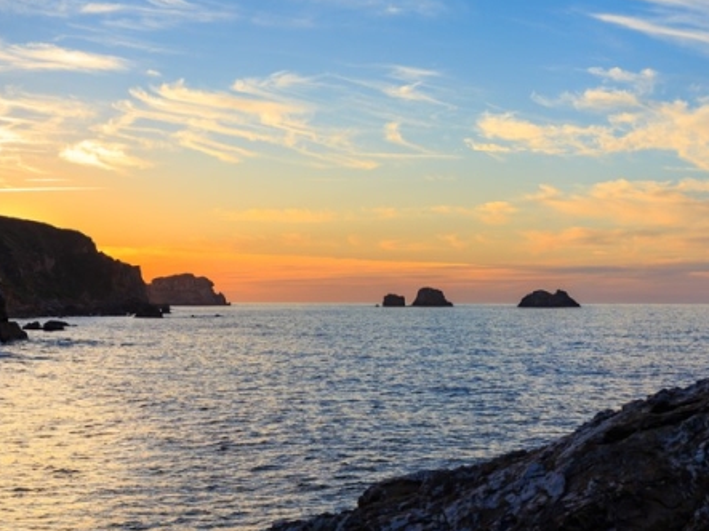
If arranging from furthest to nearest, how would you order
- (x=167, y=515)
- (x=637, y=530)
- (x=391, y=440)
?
1. (x=391, y=440)
2. (x=167, y=515)
3. (x=637, y=530)

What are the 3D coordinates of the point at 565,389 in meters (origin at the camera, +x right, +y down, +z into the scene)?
(15.25, 9.10, 60.55)

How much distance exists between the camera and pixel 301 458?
32.8m

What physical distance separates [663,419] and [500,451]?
27308mm

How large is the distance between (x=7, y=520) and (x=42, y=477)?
626 cm

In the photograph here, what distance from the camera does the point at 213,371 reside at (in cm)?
7567

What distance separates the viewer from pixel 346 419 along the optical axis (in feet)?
144

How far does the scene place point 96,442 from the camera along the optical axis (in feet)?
121

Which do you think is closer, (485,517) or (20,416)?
(485,517)

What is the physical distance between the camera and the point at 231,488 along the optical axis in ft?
89.6

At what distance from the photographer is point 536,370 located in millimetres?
75594

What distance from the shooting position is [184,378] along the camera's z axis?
69.2m

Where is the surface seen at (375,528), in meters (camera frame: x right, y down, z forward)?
(0.20, 2.68, 8.19)

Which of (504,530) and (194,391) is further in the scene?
(194,391)

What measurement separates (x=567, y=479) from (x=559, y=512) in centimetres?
41

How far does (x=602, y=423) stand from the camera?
8275mm

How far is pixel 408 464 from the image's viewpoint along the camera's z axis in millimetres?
31583

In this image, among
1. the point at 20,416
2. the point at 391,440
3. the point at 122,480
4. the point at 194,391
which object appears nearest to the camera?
the point at 122,480

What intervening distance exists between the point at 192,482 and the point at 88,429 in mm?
14606

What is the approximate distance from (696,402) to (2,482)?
26.3 metres

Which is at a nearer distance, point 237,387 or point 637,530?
point 637,530

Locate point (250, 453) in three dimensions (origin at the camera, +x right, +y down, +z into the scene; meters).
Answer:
(-4.47, 8.05, 33.84)

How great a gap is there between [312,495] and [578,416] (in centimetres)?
2421
